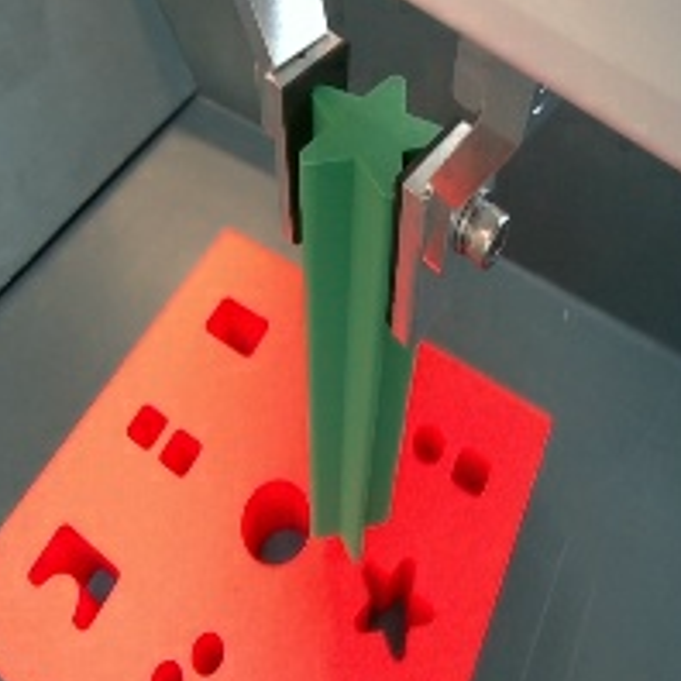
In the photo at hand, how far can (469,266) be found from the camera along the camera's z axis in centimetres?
41.6

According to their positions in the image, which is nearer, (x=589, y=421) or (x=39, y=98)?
(x=589, y=421)

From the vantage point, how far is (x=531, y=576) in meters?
0.31

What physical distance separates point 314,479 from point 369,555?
0.08m

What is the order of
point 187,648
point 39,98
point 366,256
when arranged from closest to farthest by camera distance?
point 366,256 < point 187,648 < point 39,98

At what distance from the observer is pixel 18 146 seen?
41.5 cm

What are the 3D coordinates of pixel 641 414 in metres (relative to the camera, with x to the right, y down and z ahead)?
(0.200, 0.037, 0.356)

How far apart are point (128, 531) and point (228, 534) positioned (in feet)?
0.17

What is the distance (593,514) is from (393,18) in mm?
273

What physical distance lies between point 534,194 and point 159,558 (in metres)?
0.30

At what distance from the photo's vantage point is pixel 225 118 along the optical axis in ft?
1.64

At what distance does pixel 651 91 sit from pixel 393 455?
0.13 metres

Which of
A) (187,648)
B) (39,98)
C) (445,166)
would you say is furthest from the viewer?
(39,98)

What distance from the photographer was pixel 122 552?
0.857 ft

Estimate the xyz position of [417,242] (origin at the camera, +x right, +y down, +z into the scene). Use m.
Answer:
(0.017, -0.016, 0.120)

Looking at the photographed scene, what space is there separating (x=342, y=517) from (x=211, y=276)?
18.1 cm

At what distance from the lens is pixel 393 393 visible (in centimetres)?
16.8

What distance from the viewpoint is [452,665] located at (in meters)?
0.24

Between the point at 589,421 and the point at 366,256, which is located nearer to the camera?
the point at 366,256

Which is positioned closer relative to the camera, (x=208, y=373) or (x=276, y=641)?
(x=276, y=641)

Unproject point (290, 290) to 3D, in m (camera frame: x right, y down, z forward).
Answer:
(-0.031, -0.023, 0.339)

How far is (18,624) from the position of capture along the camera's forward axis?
0.804ft

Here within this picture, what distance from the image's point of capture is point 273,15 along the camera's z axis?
12.8cm
